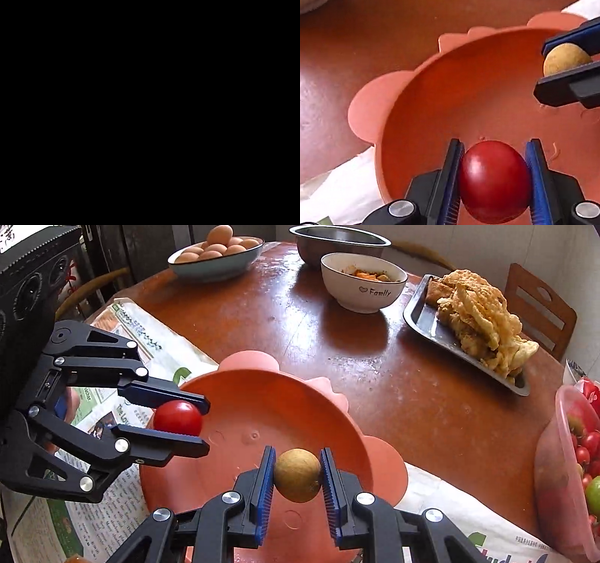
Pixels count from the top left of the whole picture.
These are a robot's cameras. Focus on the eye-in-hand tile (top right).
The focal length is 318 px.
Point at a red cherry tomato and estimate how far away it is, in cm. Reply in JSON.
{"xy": [494, 182], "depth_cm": 9.8}
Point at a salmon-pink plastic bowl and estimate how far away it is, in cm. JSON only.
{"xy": [442, 127], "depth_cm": 16.4}
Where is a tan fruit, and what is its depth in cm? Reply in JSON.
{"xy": [564, 60], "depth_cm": 15.1}
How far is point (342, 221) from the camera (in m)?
0.126
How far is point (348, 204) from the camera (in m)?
0.133
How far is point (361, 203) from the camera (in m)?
0.135
